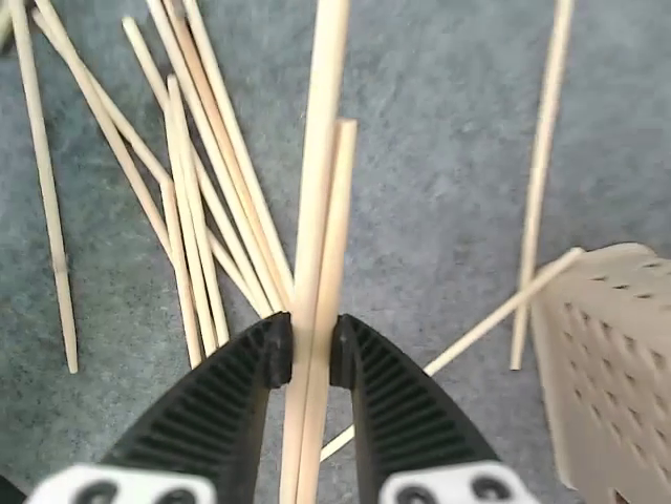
The estimated depth of the spot at pixel (645, 126) from the camera is twenty-five centimetres.
The camera sees the spot at pixel (493, 21) at a depth of twenty-three centimetres.
The depth at the spot at pixel (40, 299) is twenty-four centimetres.
By my estimate, the spot at pixel (51, 123) is twenty-two centimetres from the camera.
The estimated depth of the spot at pixel (383, 432) from the camera is nine centimetres.
Between the spot at pixel (63, 272) and the spot at pixel (645, 126), the distance is thirty-one centimetres.
The range from the camera to the spot at pixel (63, 272) is twenty-four centimetres.
